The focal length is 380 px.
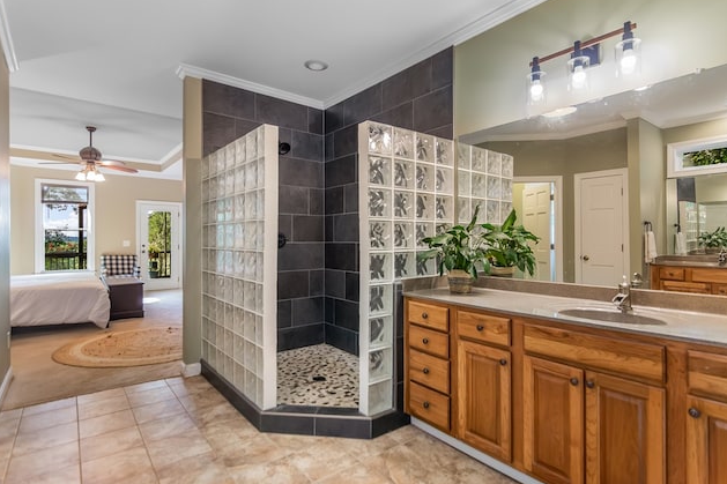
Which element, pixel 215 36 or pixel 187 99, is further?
pixel 187 99

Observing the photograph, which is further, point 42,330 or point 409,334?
point 42,330

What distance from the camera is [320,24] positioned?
2.70 meters

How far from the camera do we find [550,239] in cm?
237

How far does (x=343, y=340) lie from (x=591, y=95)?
293 cm

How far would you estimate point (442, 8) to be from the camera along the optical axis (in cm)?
250

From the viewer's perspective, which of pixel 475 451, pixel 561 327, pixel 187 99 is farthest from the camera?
pixel 187 99

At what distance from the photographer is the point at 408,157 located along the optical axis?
2503 millimetres

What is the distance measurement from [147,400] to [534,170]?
10.4 ft

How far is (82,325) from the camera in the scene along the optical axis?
5.25 meters

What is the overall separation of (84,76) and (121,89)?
1.07ft

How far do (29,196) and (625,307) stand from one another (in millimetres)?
8984

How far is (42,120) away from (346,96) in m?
4.18

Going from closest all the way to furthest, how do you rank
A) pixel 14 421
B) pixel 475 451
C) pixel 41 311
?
pixel 475 451 < pixel 14 421 < pixel 41 311

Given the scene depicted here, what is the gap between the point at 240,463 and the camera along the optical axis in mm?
2069

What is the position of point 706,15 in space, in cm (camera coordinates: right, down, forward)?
(157, -103, 174)

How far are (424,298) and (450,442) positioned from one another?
0.85 m

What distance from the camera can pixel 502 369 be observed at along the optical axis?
1.91 metres

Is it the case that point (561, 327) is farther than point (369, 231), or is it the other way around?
point (369, 231)

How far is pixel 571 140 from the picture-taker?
2.25 metres

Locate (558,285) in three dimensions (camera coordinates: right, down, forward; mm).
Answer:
(1160, 261, 2277)

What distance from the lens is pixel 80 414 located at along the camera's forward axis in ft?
8.66

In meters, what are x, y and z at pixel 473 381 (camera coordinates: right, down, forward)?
(0.59, 0.75, 2.05)
